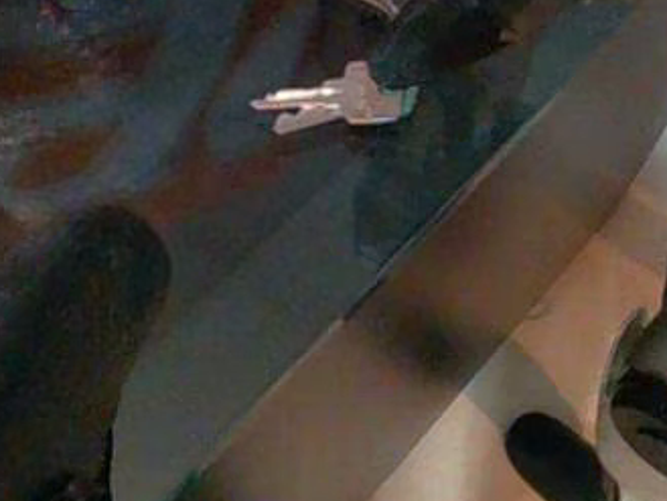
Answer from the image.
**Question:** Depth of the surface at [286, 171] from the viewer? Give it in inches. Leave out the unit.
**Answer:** 10.5

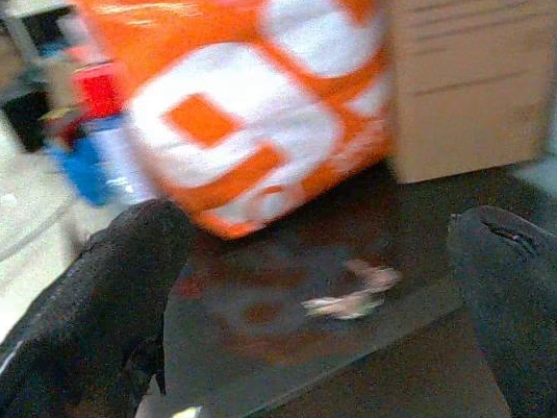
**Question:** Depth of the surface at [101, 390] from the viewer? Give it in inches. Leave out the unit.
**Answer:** 2.6

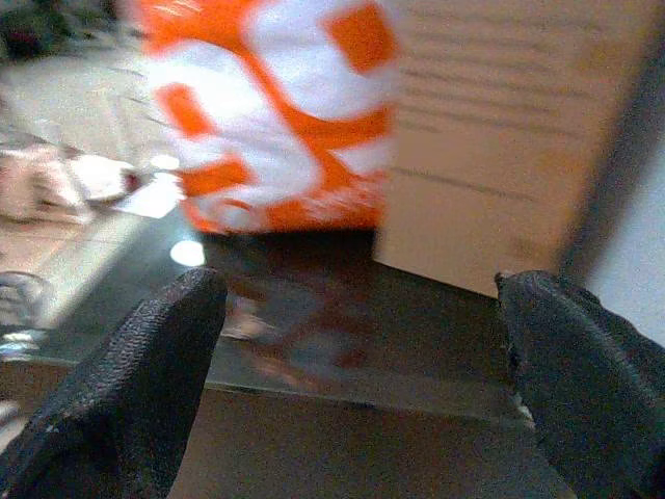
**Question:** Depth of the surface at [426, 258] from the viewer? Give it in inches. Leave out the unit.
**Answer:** 17.7

